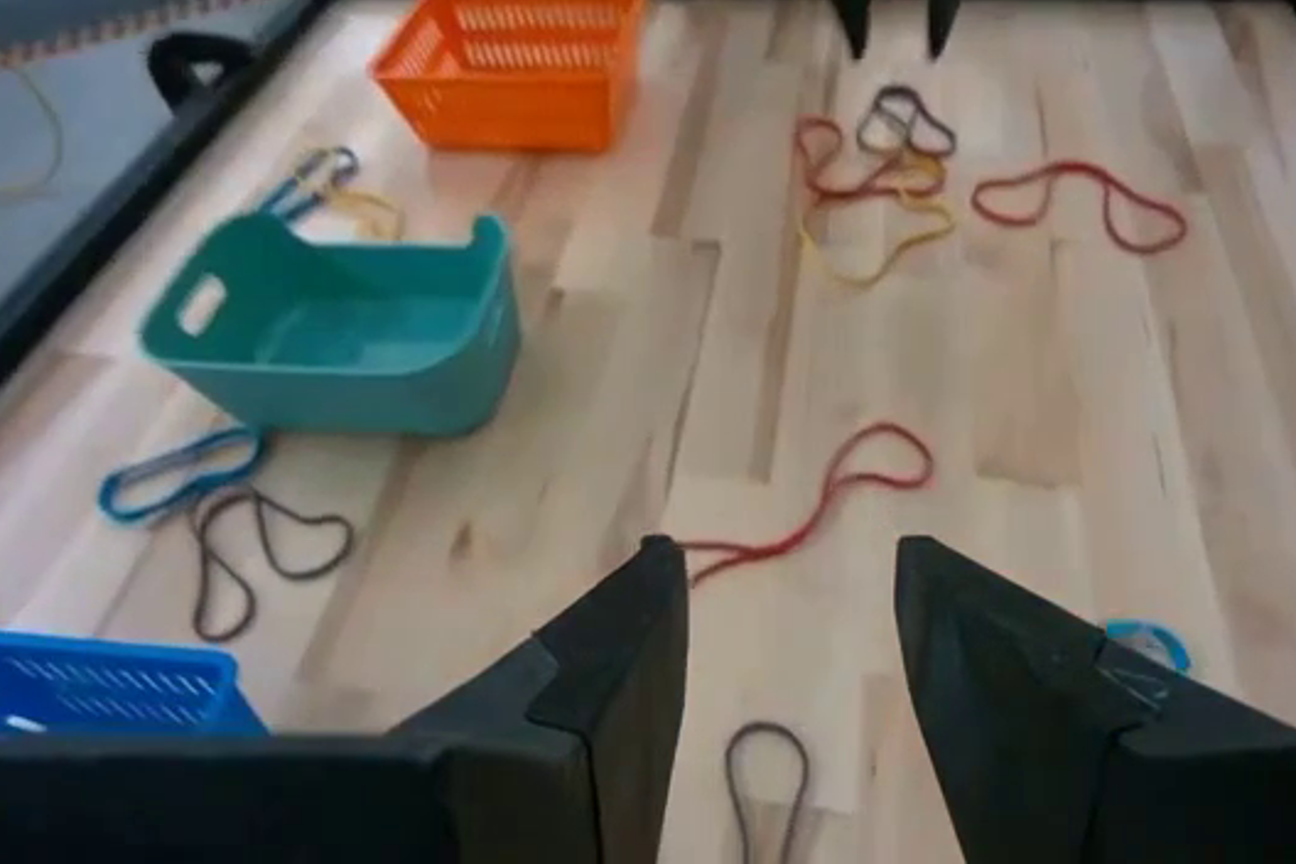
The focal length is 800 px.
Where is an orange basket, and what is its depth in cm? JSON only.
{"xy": [504, 82], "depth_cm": 45.8}
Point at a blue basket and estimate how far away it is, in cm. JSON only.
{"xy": [18, 683], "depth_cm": 27.3}
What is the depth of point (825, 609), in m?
0.311
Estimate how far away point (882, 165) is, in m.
0.472
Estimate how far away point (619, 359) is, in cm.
39.5
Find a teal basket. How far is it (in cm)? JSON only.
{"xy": [330, 337], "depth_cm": 41.1}
